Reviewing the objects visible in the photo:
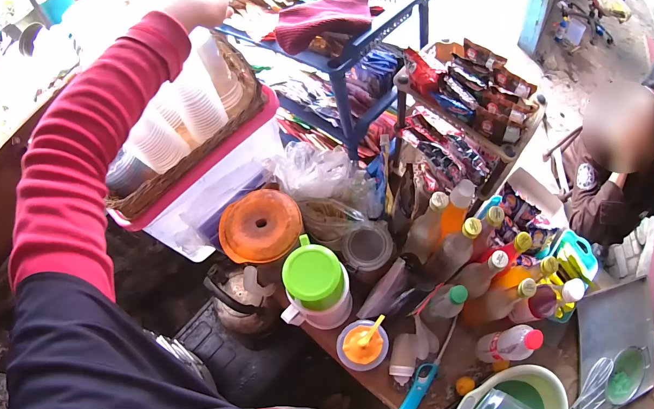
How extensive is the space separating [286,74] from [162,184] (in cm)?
37.3

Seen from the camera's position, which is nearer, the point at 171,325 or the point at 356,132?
the point at 356,132

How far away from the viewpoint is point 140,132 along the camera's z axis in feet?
1.37

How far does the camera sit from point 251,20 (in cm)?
50.2

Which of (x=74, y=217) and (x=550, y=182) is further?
(x=550, y=182)

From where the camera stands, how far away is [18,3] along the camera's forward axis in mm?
1027

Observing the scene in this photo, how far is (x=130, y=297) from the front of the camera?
3.061 ft

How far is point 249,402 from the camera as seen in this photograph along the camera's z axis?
82.3 centimetres

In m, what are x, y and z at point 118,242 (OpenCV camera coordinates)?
(-0.598, 0.113, 0.829)

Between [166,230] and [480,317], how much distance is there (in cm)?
62.6

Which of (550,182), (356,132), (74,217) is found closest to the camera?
(74,217)

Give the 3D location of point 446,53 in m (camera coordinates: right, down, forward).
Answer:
(0.237, -0.279, 0.559)

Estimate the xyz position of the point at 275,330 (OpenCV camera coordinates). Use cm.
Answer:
(-13.8, 36.2, 90.5)

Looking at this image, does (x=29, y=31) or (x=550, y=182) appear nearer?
(x=550, y=182)

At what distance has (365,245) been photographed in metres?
0.64

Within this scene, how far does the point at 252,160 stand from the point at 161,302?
2.740ft

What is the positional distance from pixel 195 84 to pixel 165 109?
0.07 meters

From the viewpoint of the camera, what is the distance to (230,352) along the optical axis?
0.90 metres

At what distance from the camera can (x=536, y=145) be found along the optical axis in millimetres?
905

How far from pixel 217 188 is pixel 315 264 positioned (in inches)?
9.85

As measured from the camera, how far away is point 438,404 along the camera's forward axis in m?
0.59

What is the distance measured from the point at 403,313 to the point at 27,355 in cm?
62.8

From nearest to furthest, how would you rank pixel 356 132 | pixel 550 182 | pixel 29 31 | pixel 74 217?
1. pixel 74 217
2. pixel 356 132
3. pixel 550 182
4. pixel 29 31
